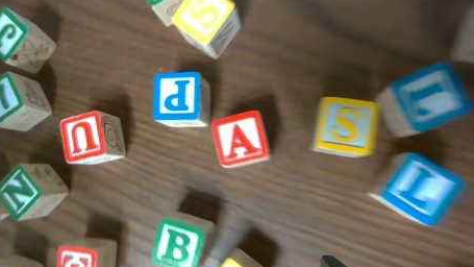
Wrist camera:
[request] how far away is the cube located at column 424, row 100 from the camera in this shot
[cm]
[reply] 18.1 cm.
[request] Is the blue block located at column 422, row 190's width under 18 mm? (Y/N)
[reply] N.
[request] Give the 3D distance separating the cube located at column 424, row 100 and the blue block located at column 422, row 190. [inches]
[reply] 1.9 in.
